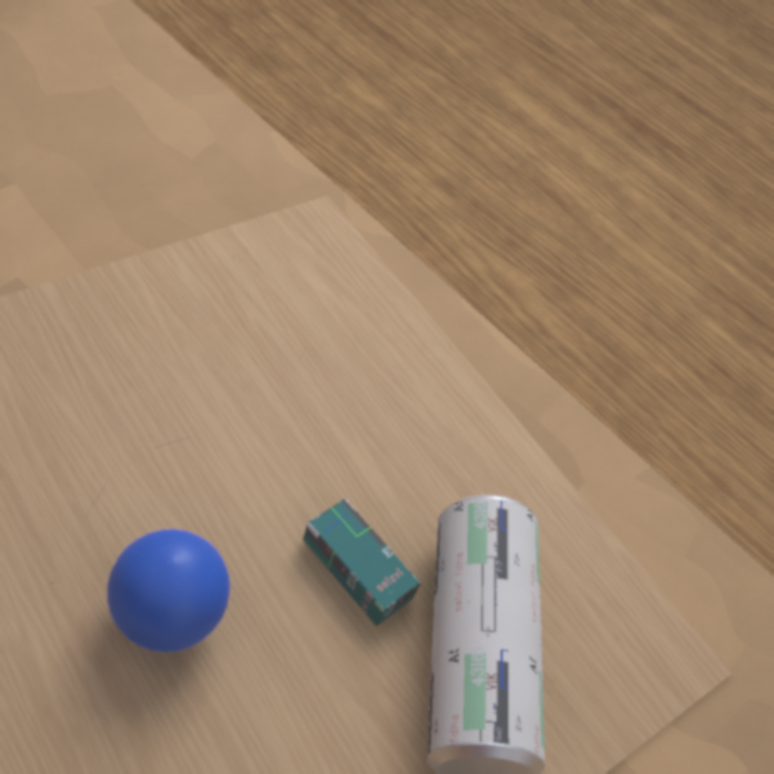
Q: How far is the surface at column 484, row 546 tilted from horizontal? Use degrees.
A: 19
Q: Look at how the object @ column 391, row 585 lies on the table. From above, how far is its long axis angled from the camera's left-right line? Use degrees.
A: 48
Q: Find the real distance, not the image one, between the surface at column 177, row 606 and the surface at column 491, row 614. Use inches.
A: 6
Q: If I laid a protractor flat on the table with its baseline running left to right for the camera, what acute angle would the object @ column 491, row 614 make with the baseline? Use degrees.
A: 86
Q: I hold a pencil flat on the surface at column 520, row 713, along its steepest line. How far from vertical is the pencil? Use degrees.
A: 70
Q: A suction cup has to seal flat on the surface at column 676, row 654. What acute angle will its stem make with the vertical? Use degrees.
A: 0
